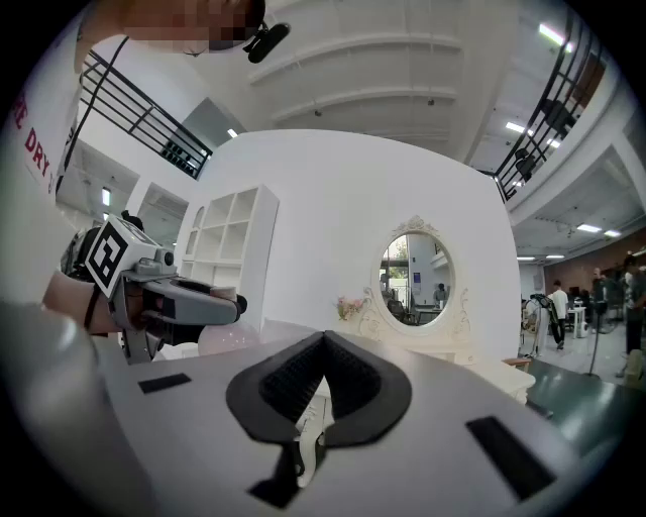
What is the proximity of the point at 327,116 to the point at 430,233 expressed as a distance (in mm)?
4557

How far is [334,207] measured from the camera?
1128mm

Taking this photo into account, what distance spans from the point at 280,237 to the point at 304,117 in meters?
4.542

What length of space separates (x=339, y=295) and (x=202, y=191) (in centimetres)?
266.2

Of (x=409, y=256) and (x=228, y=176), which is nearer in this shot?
(x=409, y=256)

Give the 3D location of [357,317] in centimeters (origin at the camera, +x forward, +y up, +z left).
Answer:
(88.9, -37.0, -20.4)

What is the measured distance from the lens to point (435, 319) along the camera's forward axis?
765mm

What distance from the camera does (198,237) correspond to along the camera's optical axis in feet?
4.100

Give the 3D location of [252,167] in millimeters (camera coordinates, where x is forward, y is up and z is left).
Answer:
(1625, 1115, 887)

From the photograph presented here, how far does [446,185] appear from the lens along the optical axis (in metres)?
0.896

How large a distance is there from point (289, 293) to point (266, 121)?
523.6 cm

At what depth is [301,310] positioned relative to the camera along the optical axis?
1.022 m

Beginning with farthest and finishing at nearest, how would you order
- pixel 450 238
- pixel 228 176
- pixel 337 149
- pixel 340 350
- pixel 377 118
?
pixel 377 118 → pixel 228 176 → pixel 337 149 → pixel 450 238 → pixel 340 350

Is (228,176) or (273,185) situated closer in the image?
(273,185)

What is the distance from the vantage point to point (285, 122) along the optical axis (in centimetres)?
363.6

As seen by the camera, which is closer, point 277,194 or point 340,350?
point 340,350

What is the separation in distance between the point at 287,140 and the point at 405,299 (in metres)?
2.042

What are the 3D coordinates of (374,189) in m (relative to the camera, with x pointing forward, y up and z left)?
(1.058, 0.510, -0.377)

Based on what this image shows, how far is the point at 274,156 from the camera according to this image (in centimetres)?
154.6

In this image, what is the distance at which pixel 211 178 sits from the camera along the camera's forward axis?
1968 mm

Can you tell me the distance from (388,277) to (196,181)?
3.515m

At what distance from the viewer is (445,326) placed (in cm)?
71.2

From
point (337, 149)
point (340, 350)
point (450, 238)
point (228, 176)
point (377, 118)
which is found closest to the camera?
point (340, 350)
